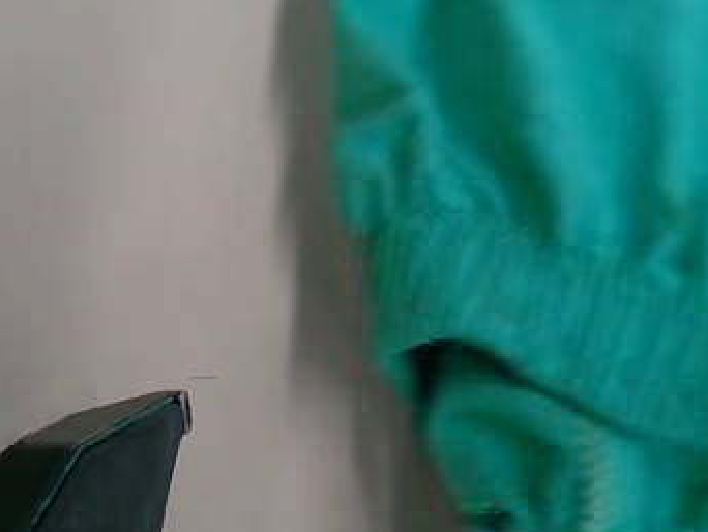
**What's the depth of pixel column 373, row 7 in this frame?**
about 0.156 m

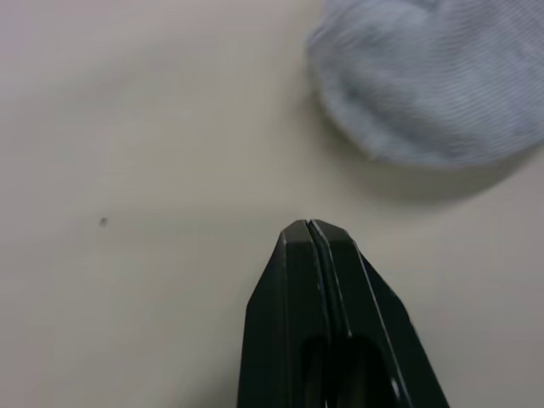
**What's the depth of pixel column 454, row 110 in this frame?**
about 0.085 m

